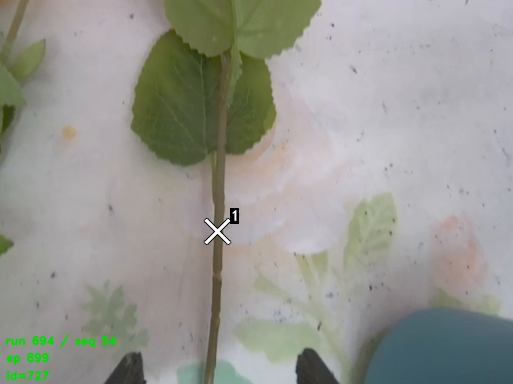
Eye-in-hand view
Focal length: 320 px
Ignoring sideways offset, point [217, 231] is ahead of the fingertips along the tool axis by 0.07 m.
